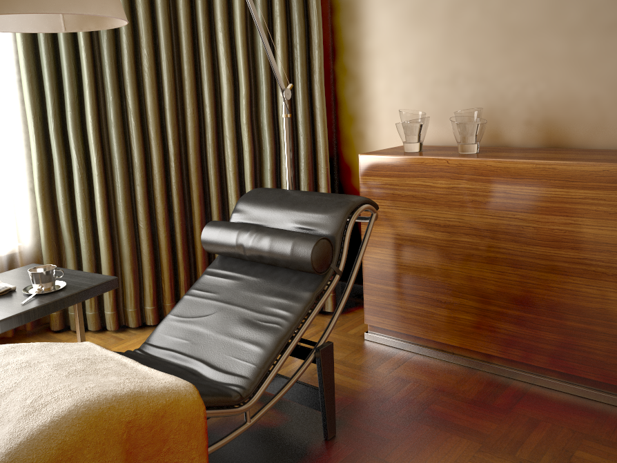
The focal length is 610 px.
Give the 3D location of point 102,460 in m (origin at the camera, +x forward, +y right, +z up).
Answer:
(1.44, -0.47, -0.52)

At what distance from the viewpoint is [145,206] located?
3.11 m

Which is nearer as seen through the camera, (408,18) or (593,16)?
(593,16)

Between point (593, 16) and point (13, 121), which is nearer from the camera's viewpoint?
point (593, 16)

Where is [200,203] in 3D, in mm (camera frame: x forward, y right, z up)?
(3207, -569, 146)

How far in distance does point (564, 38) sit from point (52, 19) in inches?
78.4

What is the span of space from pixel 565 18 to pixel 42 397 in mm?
2360

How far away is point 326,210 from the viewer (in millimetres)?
2217

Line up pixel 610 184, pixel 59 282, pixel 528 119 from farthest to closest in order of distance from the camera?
pixel 528 119 → pixel 59 282 → pixel 610 184

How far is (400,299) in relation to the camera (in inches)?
110

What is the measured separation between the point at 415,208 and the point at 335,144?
0.89m

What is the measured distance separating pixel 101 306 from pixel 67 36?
1.38m

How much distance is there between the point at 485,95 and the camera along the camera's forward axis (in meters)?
2.78

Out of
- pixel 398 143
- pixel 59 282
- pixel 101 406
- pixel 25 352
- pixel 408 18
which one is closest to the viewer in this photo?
pixel 101 406

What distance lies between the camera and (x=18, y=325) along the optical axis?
2.03 m

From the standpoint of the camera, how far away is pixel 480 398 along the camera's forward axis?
2.39 meters

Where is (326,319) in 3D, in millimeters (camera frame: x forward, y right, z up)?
(3249, 96, -461)

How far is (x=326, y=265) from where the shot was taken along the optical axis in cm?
210

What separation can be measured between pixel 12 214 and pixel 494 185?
2331 mm

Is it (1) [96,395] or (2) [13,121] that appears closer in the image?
(1) [96,395]

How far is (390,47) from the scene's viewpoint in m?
3.03

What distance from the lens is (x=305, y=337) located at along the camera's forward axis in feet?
9.95

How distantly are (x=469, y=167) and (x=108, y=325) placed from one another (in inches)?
78.0
